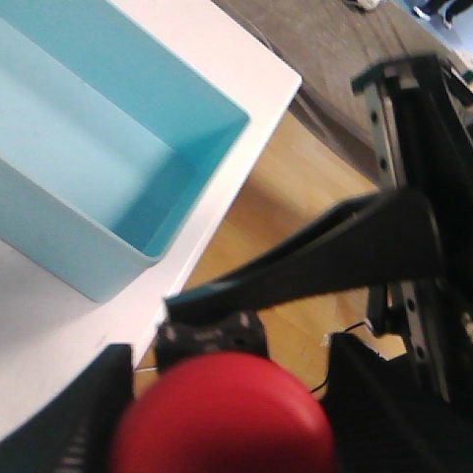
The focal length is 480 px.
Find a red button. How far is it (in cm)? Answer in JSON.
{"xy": [225, 419], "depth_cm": 9.2}
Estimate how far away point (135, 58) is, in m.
0.527
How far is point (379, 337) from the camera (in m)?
0.207
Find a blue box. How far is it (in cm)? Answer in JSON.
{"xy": [77, 159], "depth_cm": 47.6}
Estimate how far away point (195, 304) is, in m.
0.149
